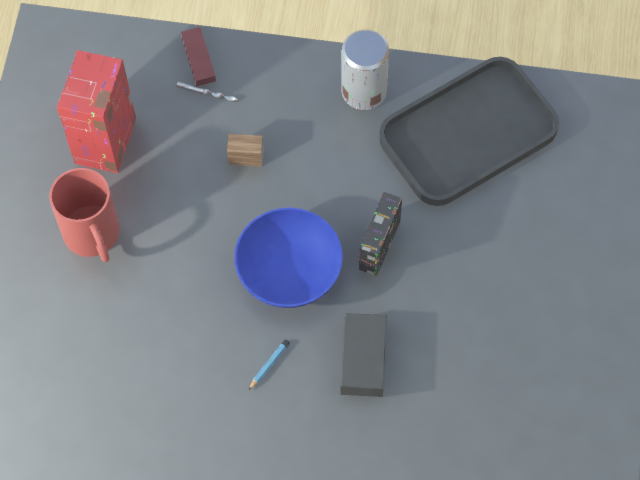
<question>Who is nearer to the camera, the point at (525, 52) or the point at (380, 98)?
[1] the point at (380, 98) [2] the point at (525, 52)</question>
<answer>[1]</answer>
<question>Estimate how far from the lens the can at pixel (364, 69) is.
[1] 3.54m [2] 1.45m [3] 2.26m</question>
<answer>[3]</answer>
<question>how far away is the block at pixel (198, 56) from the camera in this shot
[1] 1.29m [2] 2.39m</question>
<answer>[2]</answer>
